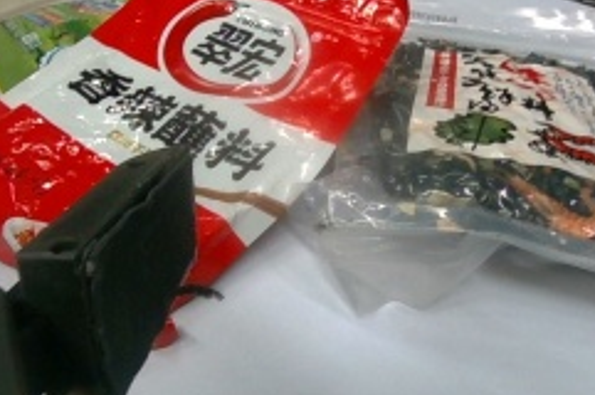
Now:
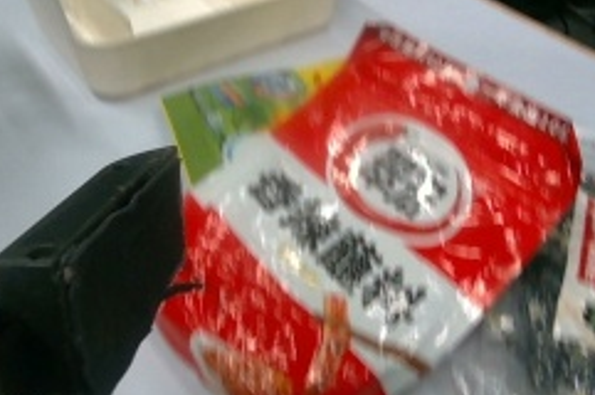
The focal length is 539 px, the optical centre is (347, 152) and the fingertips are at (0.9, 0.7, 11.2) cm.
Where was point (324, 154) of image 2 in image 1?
[152, 43]
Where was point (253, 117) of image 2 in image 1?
[74, 31]
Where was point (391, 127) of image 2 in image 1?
[219, 5]
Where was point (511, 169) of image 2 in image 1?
[345, 19]
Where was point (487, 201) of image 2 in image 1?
[326, 51]
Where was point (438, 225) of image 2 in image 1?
[280, 83]
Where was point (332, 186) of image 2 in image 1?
[164, 70]
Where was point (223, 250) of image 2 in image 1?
[41, 142]
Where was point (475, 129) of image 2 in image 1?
out of view
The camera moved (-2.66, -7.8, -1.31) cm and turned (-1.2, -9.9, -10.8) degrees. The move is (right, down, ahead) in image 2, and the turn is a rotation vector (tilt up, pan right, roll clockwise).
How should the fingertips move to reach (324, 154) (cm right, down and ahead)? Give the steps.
In image 1: (152, 43)
Lens distortion: small
With the camera's turn undone = (152, 43) rotated by (1.2, 9.9, 10.8) degrees = (274, 11)
Shift in y = 11 - 154 = -143 px
Pixels from centre = 11 - 152 = -141 px
Depth = (focal length · move down - pixels from centre · move ahead) / shift = (539 · (-7.8) - (-141) · (-1.31)) / (-143) = (-4204.2 - 184.71) / (-143) = -4388.91 / (-143) = 30.7 cm
Right of the camera = (x - centre x) · depth / focal length = (324 - 347) · 30.7 / 539 = -1.3 cm
Down from the camera = (y - centre y) · depth / focal length = (154 - 152) · 30.7 / 539 = 0.1 cm
Offset = (right, down, depth) - fingertips = (-1.3, 0.1, 30.7) - (0.9, 0.7, 11.2) = (-2.2, -0.6, 19.5) cm
Between the fingers? no
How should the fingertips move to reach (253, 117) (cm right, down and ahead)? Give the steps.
In image 1: (74, 31)
Lens distortion: small
With the camera's turn undone = (74, 31) rotated by (1.2, 9.9, 10.8) degrees = (207, -11)
Shift in y = -11 - 117 = -128 px
Pixels from centre = -11 - 152 = -163 px
Depth = (focal length · move down - pixels from centre · move ahead) / shift = (539 · (-7.8) - (-163) · (-1.31)) / (-128) = (-4204.2 - 213.53) / (-128) = -4417.73 / (-128) = 34.5 cm
Right of the camera = (x - centre x) · depth / focal length = (253 - 347) · 34.5 / 539 = -6.0 cm
Down from the camera = (y - centre y) · depth / focal length = (117 - 152) · 34.5 / 539 = -2.2 cm
Offset = (right, down, depth) - fingertips = (-6.0, -2.2, 34.5) - (0.9, 0.7, 11.2) = (-6.9, -2.9, 23.3) cm
Between the fingers? no
